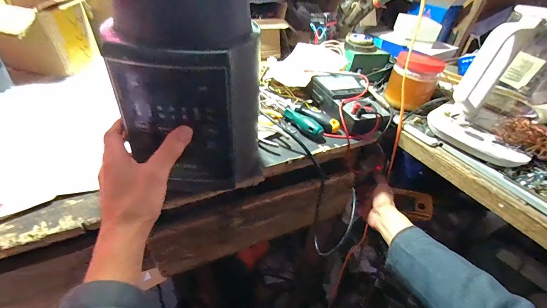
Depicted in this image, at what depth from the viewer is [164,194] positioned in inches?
11.52

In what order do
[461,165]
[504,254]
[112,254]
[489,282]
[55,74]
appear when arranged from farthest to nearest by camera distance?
[504,254], [55,74], [461,165], [489,282], [112,254]

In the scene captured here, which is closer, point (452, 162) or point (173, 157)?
point (173, 157)

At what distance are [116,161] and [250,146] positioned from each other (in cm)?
17.4

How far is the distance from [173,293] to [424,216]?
74.8cm

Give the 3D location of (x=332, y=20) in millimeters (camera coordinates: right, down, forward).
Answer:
(146, -331, 667)

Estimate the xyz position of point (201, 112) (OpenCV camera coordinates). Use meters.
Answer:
(-0.078, -0.045, 0.291)

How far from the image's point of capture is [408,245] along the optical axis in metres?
0.461

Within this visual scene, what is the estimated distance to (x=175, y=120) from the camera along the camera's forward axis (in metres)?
0.297

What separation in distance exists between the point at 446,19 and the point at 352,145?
69.5 centimetres

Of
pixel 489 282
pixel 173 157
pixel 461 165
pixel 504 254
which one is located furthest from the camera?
pixel 504 254

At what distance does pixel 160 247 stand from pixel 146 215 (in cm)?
19.1

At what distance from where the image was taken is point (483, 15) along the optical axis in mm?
1302

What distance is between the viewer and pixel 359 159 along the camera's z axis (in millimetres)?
611

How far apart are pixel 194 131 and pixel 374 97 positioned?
0.403 m

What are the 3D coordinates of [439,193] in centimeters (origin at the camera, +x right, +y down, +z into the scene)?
(47.6, 11.3, 77.0)

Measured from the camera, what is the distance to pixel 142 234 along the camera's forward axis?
27.2 centimetres

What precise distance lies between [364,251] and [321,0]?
0.734 m

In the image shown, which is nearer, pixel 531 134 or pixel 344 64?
pixel 531 134

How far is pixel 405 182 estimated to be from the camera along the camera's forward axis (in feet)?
2.699

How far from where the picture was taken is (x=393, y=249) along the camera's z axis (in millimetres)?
482

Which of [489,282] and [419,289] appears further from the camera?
[419,289]

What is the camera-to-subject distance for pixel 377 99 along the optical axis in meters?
0.550
